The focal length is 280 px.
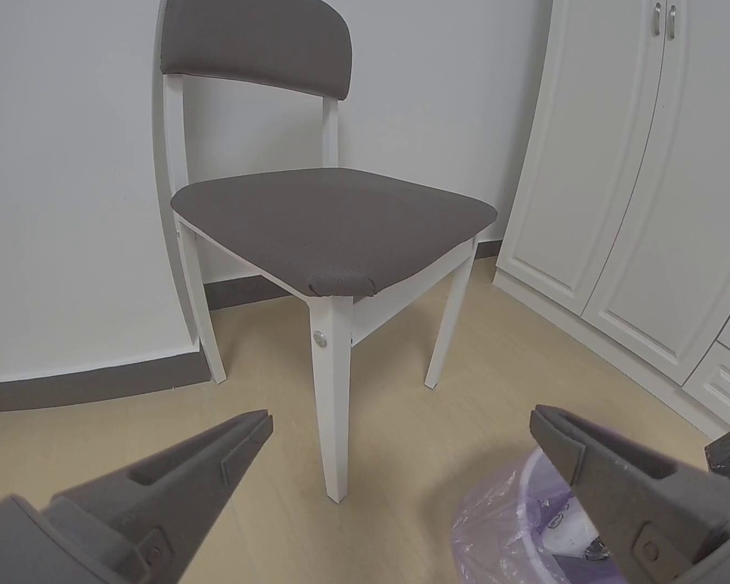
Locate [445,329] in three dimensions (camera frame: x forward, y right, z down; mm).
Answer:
(556, 163, 78)

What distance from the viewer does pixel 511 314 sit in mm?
934

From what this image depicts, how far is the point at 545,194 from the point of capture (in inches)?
31.95

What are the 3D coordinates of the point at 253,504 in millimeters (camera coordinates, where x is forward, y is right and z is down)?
(393, -192, 353)

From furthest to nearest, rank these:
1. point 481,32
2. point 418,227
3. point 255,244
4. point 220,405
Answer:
point 481,32 > point 220,405 > point 418,227 > point 255,244

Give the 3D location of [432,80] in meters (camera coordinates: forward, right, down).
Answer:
(0.752, 0.205, -0.686)

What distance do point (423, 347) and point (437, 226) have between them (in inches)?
21.33

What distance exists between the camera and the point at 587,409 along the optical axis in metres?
0.571

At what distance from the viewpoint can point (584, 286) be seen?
750 mm

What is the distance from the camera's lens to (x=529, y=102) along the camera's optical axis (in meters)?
0.964

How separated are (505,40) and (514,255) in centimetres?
86.3

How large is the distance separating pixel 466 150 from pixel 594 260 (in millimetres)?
616

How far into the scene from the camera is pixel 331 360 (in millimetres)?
234

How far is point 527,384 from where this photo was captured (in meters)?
0.655

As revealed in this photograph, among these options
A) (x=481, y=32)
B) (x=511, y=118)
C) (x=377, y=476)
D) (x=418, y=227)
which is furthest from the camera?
(x=511, y=118)

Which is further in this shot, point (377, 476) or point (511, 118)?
point (511, 118)

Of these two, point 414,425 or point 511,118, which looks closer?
point 414,425

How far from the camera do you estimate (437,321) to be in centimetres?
87.9

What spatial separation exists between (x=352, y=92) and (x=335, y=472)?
2.853 feet

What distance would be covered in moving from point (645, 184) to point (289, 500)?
1.103 meters

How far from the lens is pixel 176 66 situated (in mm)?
283

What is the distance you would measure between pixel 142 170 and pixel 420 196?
1.446 ft

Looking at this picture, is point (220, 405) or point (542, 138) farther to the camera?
point (542, 138)
